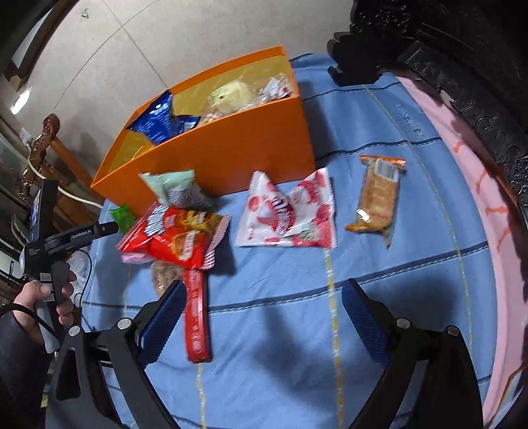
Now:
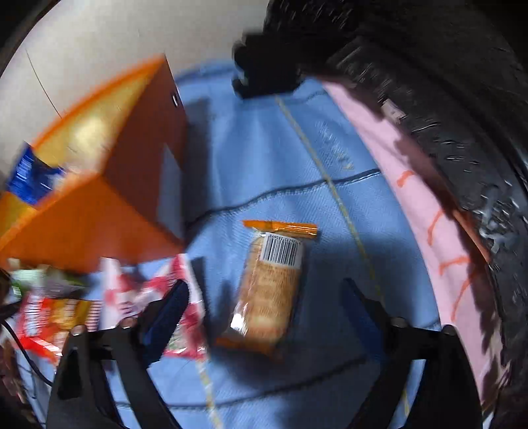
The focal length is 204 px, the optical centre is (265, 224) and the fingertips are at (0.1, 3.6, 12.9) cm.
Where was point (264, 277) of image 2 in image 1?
[378, 183]
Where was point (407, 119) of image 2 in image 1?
[456, 103]
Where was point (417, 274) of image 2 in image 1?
[470, 208]
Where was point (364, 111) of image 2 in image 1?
[428, 98]
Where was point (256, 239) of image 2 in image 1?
[371, 162]
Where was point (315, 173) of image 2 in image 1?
[399, 136]
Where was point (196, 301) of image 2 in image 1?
[328, 202]
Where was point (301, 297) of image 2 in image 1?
[397, 204]
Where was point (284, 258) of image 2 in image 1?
[388, 175]
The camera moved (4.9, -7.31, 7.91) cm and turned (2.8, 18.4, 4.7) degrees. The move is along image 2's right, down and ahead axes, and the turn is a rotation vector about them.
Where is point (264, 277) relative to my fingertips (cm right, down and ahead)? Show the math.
Match in image 1: (378, 183)
Lens distortion: too large to triangulate
Estimated depth ≈ 12.9 cm
Right of the camera = (x − centre x) × depth / focal length = (264 − 265) × 12.9 / 204 = -0.1 cm
Down from the camera = (y − centre y) × depth / focal length = (277 − 224) × 12.9 / 204 = 3.4 cm
Offset = (right, down, depth) − fingertips = (-0.1, 3.4, 12.9) − (0.1, 3.6, 12.9) = (-0.2, -0.2, 0.0) cm
Between the fingers? yes
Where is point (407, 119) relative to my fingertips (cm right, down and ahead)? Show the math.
Match in image 1: (456, 103)
Lens distortion: too large to triangulate
Estimated depth ≈ 15.7 cm
Right of the camera ≈ 15.3 cm
Down from the camera ≈ -11.2 cm
Offset = (right, down, depth) − fingertips = (15.3, -11.2, 15.7) − (0.1, 3.6, 12.9) = (15.2, -14.8, 2.8) cm
Between the fingers? no
